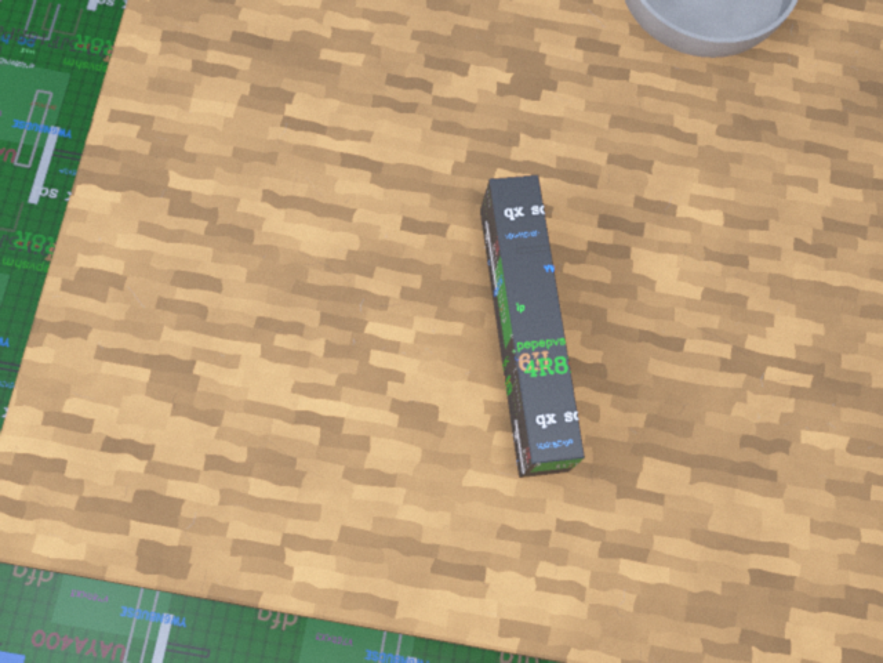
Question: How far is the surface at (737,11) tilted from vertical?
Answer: 90 deg

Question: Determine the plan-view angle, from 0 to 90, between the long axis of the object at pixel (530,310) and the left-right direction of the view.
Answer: 83 deg

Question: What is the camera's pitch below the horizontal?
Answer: 73 deg

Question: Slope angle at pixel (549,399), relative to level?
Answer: 0 deg

